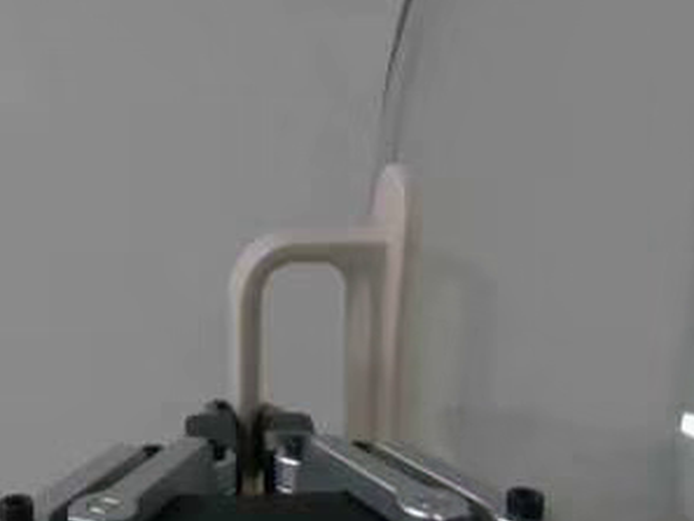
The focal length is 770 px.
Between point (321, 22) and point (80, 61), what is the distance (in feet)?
0.559

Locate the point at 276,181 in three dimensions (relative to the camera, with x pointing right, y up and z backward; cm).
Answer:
(-5.1, 5.7, -54.8)

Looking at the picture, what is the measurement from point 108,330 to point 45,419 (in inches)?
3.54

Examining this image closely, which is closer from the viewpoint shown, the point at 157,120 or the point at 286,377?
the point at 157,120

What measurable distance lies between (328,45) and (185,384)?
26.9 centimetres

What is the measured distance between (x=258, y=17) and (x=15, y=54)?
0.174 metres

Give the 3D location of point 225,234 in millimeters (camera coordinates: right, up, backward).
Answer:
(-89, 19, -552)

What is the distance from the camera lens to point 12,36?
0.505 m

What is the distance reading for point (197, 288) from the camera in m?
0.559

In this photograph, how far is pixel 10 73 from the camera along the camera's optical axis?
510mm

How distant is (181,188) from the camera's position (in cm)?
54.2

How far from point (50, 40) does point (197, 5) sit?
107 millimetres

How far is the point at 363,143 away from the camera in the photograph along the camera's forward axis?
0.549 m

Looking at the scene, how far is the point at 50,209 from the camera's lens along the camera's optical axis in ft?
1.754

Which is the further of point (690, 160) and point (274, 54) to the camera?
point (690, 160)

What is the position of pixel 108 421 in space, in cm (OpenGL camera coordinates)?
(-18.4, -12.5, -57.4)

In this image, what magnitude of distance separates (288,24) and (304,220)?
5.41 inches

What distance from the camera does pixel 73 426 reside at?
57.2cm

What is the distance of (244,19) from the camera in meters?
0.522

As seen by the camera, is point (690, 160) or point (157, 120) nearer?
point (157, 120)

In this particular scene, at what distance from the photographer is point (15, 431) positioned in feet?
1.862
